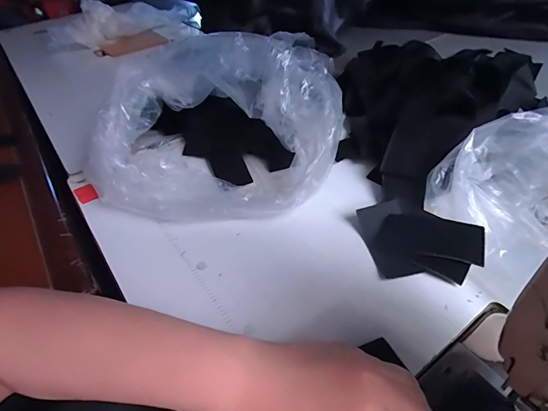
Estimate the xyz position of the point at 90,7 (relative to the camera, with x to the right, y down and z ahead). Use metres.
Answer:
(-0.533, -0.576, 1.029)

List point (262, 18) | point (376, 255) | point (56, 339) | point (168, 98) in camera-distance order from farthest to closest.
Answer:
point (262, 18)
point (168, 98)
point (376, 255)
point (56, 339)

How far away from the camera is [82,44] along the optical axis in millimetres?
988

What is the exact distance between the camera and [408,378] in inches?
9.90

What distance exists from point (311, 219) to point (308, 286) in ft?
0.28

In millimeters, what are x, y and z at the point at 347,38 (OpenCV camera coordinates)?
(205, -470, 995)

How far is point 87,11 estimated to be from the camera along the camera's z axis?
103.9 centimetres

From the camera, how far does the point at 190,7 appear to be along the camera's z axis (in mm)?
1200

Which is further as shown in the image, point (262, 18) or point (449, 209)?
point (262, 18)

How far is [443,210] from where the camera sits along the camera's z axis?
0.42 meters

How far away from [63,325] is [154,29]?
117.8 centimetres

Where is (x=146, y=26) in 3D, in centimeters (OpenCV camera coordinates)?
(-41.3, -58.1, 115.1)

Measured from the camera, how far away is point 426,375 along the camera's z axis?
11.90 inches

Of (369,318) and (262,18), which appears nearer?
(369,318)

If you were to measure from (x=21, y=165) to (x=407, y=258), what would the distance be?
0.70 metres

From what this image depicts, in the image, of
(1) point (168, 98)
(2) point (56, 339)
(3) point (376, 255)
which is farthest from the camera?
(1) point (168, 98)

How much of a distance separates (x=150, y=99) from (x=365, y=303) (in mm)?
403

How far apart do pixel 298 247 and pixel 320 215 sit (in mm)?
52

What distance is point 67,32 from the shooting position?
0.93m

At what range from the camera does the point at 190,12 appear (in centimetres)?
120.4

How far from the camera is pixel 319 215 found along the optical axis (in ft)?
1.41

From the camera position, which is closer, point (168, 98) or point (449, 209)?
point (449, 209)

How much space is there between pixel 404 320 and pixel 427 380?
5.8 cm
